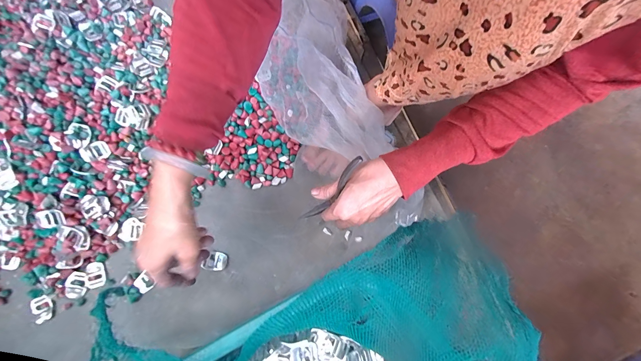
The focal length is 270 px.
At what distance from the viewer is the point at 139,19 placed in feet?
1.689

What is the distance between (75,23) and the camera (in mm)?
491

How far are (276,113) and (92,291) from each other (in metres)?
0.422

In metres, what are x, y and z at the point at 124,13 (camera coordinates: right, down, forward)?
(-0.373, -0.318, 0.511)

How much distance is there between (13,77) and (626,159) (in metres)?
1.236

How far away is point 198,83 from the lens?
9.85 inches

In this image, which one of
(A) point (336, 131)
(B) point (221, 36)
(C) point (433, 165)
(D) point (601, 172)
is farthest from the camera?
(D) point (601, 172)

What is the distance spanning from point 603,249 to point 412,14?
76.2 cm

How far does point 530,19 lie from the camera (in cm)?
13.2

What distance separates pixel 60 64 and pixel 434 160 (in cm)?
61.9

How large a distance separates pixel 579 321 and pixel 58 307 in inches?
39.02

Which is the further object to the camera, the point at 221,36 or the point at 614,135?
the point at 614,135

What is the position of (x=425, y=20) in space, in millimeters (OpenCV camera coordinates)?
(72, -109, 184)

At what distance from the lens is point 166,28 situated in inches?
20.62

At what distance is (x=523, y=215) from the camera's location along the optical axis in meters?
0.613

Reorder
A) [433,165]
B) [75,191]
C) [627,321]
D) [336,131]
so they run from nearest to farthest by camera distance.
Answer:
1. [433,165]
2. [336,131]
3. [75,191]
4. [627,321]

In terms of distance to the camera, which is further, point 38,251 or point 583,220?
point 583,220

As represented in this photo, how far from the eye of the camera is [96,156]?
457mm

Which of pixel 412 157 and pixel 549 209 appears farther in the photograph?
pixel 549 209

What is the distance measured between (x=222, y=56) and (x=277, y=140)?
0.225m

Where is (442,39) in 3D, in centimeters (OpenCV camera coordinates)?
(8.4, -9.8, 18.6)

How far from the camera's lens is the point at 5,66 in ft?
1.397

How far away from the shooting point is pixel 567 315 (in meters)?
0.587
